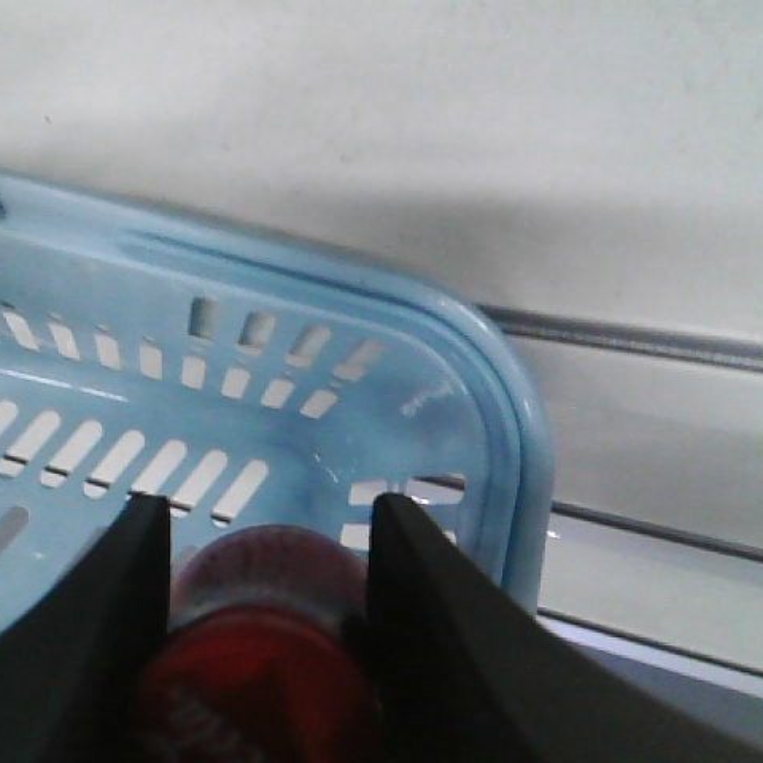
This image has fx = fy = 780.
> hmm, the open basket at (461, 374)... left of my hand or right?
right
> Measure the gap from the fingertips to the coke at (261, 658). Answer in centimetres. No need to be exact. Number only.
3
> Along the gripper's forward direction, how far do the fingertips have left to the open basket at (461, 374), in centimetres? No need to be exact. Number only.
5
